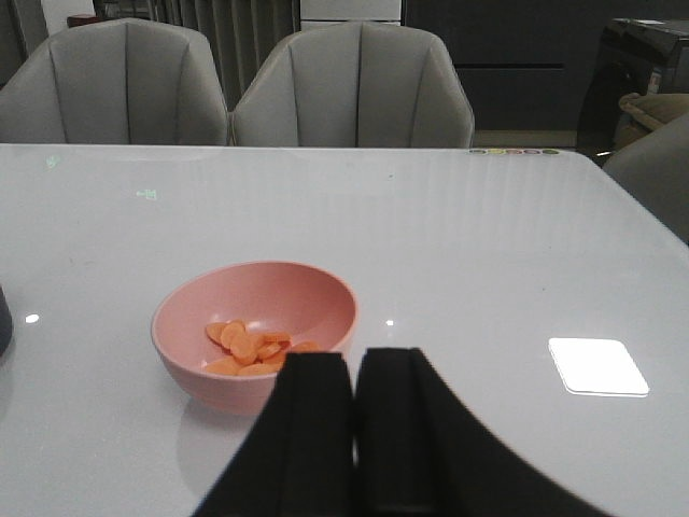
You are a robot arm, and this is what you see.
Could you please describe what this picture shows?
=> A pink bowl holding orange, carrot-like slices sits on a glossy white table, with dark gripper fingers in the foreground and grey chairs behind.
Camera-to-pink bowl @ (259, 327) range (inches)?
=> Approximately 15.7 inches.
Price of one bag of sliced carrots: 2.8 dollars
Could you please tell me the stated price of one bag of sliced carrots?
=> 2.8 dollars
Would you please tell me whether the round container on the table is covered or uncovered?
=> Uncovered
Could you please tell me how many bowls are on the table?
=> One bowl
